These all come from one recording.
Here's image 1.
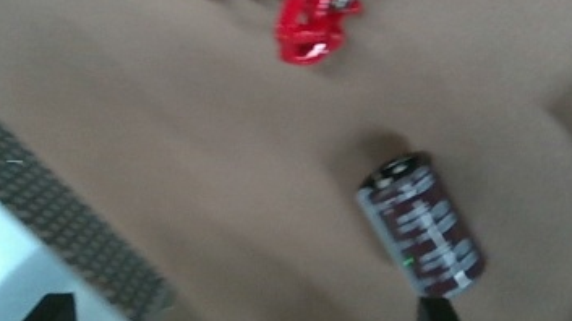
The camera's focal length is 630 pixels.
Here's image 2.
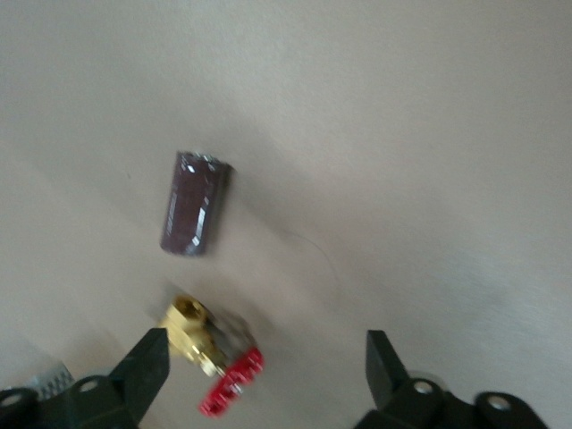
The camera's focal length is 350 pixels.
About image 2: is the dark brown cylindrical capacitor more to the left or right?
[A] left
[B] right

A

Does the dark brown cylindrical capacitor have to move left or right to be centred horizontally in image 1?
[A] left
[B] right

A

